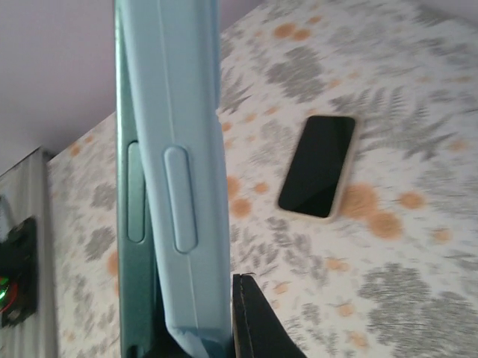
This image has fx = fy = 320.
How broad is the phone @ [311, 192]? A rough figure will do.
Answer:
7 cm.
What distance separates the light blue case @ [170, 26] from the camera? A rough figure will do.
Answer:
4 cm.
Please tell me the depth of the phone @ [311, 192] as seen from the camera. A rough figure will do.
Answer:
38 cm.
